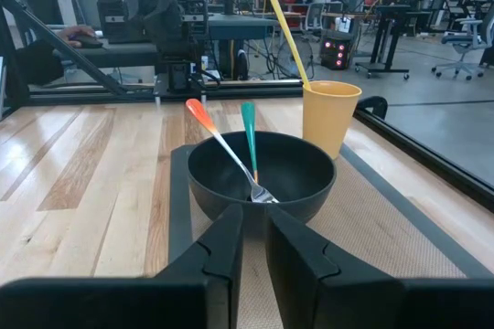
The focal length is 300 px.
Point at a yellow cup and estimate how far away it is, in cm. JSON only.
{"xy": [331, 97], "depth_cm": 38.7}
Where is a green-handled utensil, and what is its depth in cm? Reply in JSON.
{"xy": [248, 109], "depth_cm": 36.3}
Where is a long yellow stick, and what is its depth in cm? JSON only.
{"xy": [305, 78], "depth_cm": 41.0}
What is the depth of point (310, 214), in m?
0.259
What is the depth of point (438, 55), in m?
5.128
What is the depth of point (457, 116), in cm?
304.6
